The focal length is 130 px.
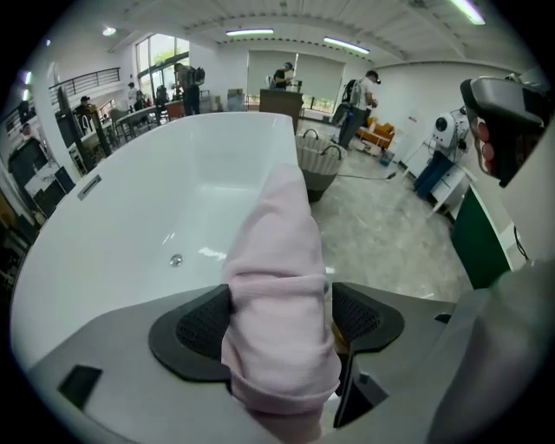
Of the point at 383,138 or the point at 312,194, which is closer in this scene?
the point at 312,194

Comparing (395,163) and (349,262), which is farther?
(395,163)

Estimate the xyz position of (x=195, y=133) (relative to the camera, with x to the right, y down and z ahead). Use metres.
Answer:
(-0.555, -0.566, 0.652)

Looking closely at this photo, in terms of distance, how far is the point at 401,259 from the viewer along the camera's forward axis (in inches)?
30.03

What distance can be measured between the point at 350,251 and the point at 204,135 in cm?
119.9

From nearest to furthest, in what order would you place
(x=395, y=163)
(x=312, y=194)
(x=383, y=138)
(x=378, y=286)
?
(x=378, y=286)
(x=312, y=194)
(x=383, y=138)
(x=395, y=163)

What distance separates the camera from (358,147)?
7.306 feet

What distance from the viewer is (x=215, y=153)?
28.86 inches

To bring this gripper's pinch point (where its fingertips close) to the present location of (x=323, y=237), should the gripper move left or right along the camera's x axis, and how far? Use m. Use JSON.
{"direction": "right", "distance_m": 0.258}

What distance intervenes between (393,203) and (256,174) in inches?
58.61

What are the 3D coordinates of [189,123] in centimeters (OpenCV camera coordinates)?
(-59.3, -62.7, 61.4)

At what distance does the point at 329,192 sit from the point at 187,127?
4.015 feet

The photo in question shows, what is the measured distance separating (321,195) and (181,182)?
38.09 inches

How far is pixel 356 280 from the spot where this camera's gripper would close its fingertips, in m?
0.74

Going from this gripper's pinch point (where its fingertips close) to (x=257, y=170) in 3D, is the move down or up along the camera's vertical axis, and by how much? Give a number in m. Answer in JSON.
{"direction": "up", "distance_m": 0.380}

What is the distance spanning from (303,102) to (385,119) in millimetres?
3725

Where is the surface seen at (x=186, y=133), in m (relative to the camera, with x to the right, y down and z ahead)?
(-0.605, -0.551, 0.621)

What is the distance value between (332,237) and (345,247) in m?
0.11

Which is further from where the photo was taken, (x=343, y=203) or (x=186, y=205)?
(x=343, y=203)

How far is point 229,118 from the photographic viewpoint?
63.6 centimetres

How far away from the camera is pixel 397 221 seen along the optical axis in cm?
103.6

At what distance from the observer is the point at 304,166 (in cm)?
78.1

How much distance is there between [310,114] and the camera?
425.9 centimetres

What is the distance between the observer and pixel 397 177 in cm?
178.9

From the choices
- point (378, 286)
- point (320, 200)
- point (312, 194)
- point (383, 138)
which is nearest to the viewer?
point (378, 286)

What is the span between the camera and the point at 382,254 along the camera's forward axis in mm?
783

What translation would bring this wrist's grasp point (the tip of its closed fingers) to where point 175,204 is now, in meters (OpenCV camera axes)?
(-0.611, -0.152, 0.507)
